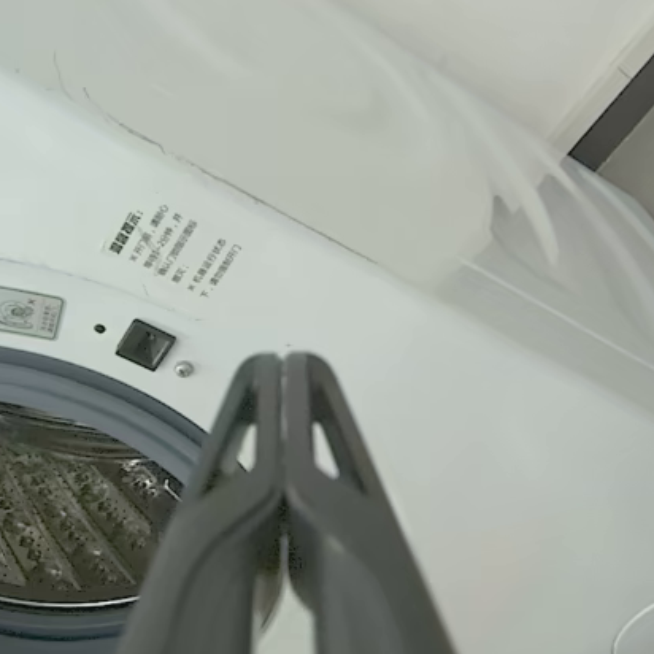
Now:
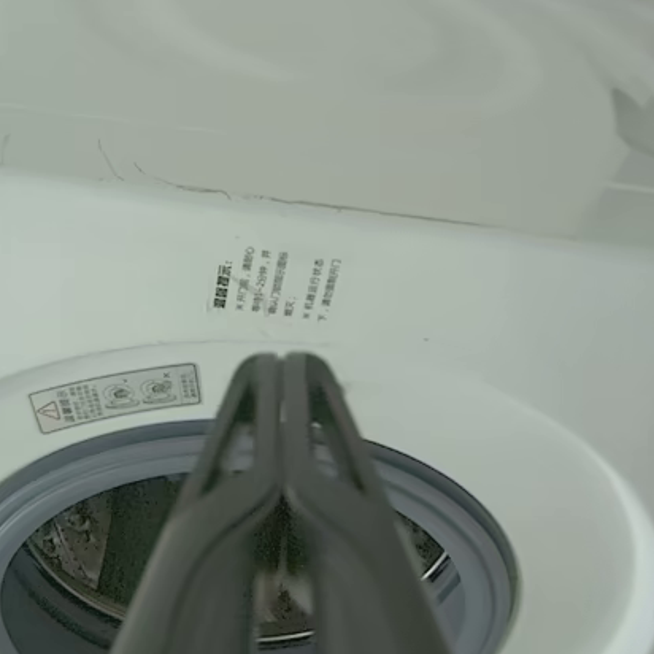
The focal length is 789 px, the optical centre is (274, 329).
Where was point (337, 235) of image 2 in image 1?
[245, 223]
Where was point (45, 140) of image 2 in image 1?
[1, 33]
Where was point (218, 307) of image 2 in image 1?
[113, 251]
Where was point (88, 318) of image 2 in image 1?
out of view
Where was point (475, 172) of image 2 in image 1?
[374, 216]
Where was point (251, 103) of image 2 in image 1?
[197, 81]
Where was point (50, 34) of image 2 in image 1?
out of view
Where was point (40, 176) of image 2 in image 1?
out of view
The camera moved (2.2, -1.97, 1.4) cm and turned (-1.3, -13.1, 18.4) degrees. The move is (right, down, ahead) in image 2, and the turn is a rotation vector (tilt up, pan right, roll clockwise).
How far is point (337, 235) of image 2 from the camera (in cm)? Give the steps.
Match in image 1: (245, 223)
Lens distortion: small
Without the rotation = (245, 223) rotated by (1.3, 13.1, -18.4) degrees = (389, 189)
Disparity in x = 389 - 337 = 52 px
Pixels from centre = 389 - 274 = 115 px
Depth = (focal length * move right - pixels from centre * move ahead) / disparity = (789 * 2.2 - 115 * 1.4) / 52 = (1735.8 - 161) / 52 = 1574.8 / 52 = 30.3 cm
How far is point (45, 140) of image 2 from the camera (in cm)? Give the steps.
Match in image 1: (1, 33)
Lens distortion: small
Without the rotation = (1, 33) rotated by (1.3, 13.1, -18.4) degrees = (111, 100)
Disparity in x = 111 - 45 = 66 px
Pixels from centre = 111 - 274 = -163 px
Depth = (focal length * move right - pixels from centre * move ahead) / disparity = (789 * 2.2 - (-163) * 1.4) / 66 = (1735.8 - (-228.2)) / 66 = 1964 / 66 = 29.8 cm
